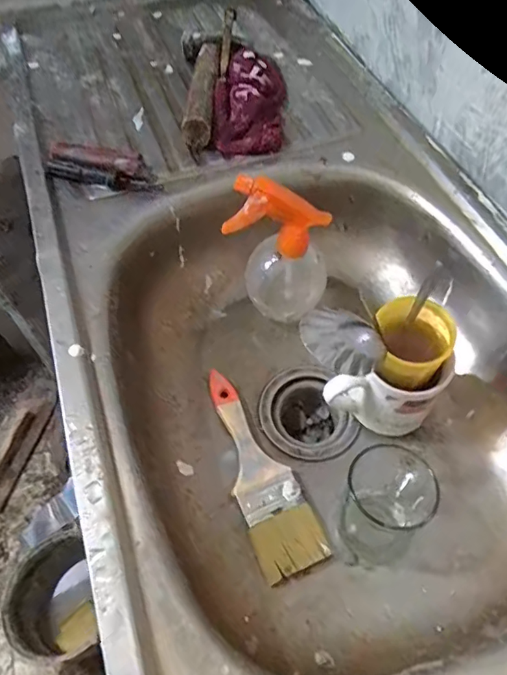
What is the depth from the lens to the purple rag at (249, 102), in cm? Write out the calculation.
Edge pixels: (247, 47), (241, 155)
True span across the view ≈ 13.2 cm
Span in pixels = √((247 - 241)² + (155 - 47)²) = 108 px
Focal length ≈ 500 px
Distance from the camera = focal length · true span / span in pixels = 500 · 13.2 / 108 = 61.1 cm
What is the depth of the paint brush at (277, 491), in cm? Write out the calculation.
Edge pixels: (214, 369), (295, 575)
True span across the view ≈ 21.5 cm
Span in pixels = √((295 - 214)² + (575 - 369)²) = 221 px
Distance from the camera = focal length · true span / span in pixels = 500 · 21.5 / 221 = 48.6 cm
